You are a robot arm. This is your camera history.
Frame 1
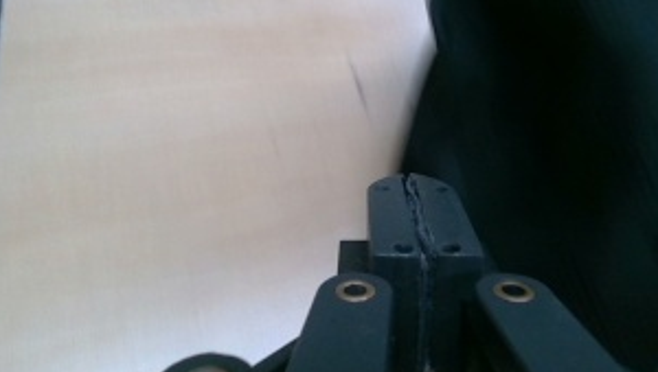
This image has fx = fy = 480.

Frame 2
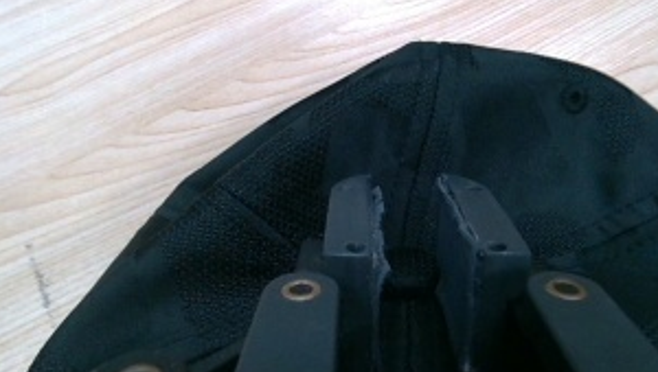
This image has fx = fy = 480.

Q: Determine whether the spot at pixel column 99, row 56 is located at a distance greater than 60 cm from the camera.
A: no
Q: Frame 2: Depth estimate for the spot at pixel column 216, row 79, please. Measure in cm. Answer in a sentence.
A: It's about 23.0 cm away.
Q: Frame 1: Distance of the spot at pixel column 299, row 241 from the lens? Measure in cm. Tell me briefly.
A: 17.3 cm from the camera.
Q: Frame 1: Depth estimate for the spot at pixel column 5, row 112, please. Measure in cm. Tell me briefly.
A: Somewhere near 19.8 cm.
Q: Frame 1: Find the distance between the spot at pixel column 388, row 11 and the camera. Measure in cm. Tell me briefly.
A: 24.7 cm or so.
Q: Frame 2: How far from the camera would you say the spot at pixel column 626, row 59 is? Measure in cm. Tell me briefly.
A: 22.7 cm from the camera.
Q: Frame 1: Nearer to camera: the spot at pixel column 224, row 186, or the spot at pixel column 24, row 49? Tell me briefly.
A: The spot at pixel column 224, row 186, I think.
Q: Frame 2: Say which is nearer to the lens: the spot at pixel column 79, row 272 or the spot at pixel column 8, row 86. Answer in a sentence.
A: The spot at pixel column 79, row 272 is nearer the lens.
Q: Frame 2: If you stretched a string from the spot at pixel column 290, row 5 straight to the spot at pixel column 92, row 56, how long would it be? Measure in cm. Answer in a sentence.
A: The distance is about 10.0 cm.
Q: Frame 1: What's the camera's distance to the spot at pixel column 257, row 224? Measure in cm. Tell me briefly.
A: 17.6 cm, roughly.
